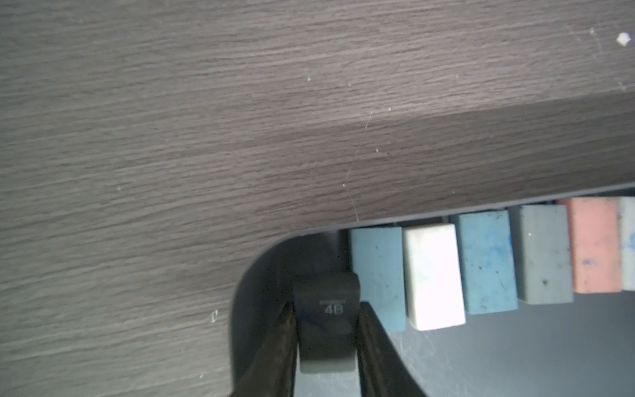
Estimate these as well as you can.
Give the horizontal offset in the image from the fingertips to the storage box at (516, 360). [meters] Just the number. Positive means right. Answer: +0.10
